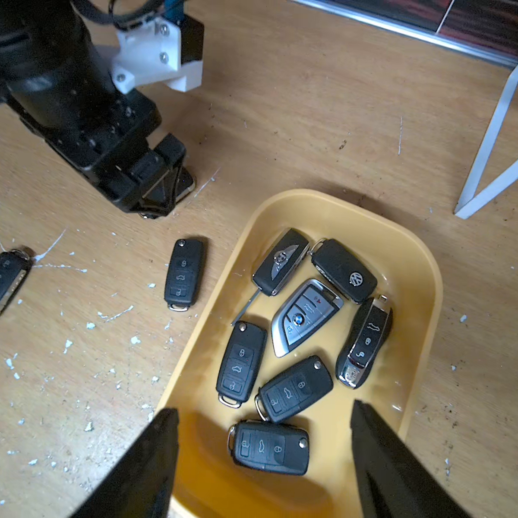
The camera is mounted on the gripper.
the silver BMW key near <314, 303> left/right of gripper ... right
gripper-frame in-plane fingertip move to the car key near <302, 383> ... right 1.5 inches and down 4.7 inches
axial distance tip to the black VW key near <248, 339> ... 5.8 inches
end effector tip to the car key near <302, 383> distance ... 6.8 inches
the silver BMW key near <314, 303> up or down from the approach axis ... down
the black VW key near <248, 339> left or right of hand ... left
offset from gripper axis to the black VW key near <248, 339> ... left 0.4 inches and down 3.8 inches
